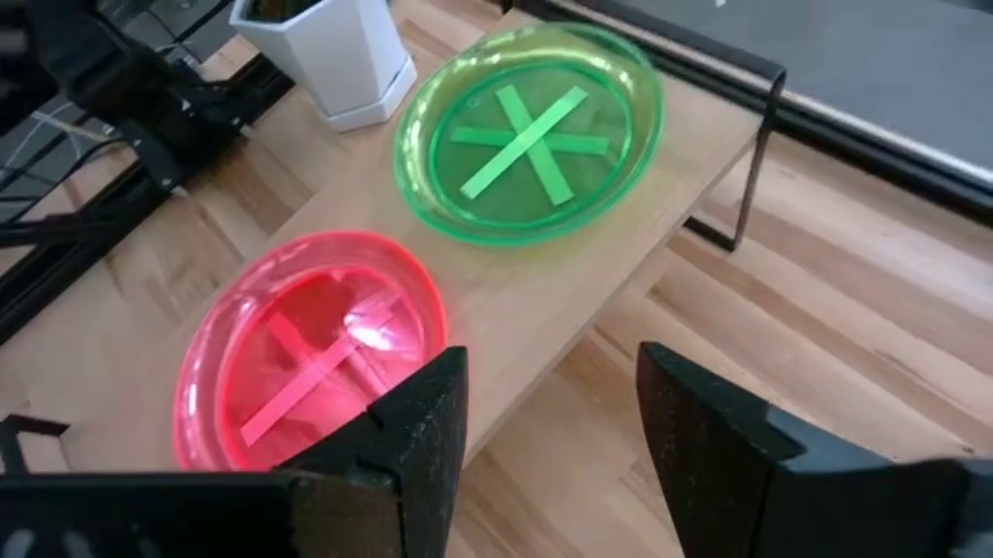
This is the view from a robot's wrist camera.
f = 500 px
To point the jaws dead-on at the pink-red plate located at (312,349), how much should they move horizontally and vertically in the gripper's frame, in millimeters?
left: 118 millimeters, down: 78 millimeters
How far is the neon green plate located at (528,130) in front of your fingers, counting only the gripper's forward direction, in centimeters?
22.0 centimeters
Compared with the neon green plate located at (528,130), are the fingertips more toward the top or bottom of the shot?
bottom
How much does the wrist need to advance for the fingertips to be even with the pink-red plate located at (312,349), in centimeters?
15.1 centimeters
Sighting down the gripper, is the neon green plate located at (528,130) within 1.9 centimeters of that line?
no
